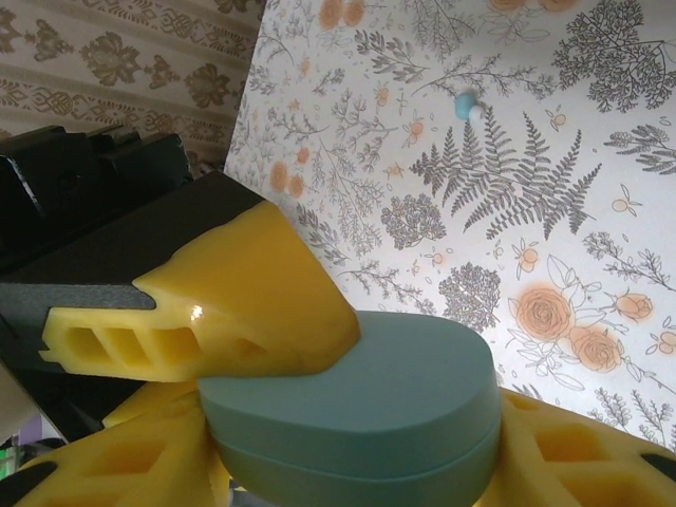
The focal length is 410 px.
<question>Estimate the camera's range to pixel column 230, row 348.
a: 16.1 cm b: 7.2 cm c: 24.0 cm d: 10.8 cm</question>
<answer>b</answer>
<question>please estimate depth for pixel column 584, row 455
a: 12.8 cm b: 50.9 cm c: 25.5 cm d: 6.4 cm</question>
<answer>d</answer>
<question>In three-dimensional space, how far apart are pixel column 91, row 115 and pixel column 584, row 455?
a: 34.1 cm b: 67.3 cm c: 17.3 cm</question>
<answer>b</answer>
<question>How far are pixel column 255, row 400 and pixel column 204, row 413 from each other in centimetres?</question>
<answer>1.7 cm.</answer>
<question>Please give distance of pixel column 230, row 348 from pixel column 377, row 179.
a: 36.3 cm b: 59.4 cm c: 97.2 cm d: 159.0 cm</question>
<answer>a</answer>
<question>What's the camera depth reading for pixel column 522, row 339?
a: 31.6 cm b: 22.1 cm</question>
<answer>a</answer>
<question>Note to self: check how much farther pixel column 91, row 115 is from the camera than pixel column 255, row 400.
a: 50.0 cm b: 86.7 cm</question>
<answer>a</answer>
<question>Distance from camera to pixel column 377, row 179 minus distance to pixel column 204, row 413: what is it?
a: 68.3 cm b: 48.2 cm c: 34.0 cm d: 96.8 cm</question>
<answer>c</answer>
